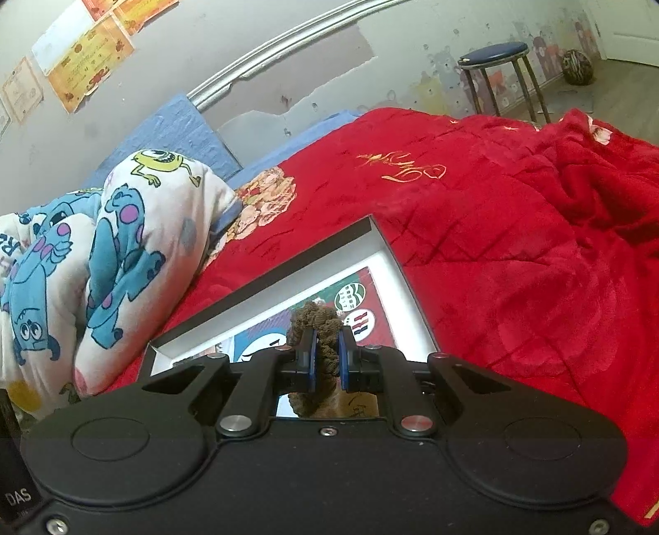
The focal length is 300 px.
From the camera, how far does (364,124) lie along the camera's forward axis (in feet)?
2.066

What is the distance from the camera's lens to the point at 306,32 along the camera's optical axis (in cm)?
93.6

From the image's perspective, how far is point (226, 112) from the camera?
39.88 inches

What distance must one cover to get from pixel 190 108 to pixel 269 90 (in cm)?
30.6

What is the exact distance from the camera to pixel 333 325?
0.138m

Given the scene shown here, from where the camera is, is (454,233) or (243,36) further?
(243,36)

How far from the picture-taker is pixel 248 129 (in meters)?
1.063

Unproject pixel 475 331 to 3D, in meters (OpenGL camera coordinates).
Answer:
(0.093, -0.041, -0.178)

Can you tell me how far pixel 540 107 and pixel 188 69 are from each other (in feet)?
4.840

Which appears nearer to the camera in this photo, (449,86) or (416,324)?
(416,324)

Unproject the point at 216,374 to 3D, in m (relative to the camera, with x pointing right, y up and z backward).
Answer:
(-0.032, -0.031, -0.080)

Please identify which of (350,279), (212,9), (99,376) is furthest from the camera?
(212,9)

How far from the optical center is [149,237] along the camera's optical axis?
41.5cm

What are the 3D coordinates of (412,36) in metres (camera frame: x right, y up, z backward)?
(0.364, 0.998, -1.024)

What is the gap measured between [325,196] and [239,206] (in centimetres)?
26.0

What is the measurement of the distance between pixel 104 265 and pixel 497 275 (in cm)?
51.8

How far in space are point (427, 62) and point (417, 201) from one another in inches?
47.97

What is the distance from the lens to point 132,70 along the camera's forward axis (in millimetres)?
810

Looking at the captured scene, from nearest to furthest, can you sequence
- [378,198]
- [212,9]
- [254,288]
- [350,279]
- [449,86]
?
[350,279] → [254,288] → [378,198] → [212,9] → [449,86]

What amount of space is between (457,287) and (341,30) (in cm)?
121.5

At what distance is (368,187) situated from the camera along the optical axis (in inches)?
15.34

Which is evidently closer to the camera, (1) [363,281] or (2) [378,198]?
(1) [363,281]

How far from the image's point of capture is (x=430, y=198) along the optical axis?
0.913 ft
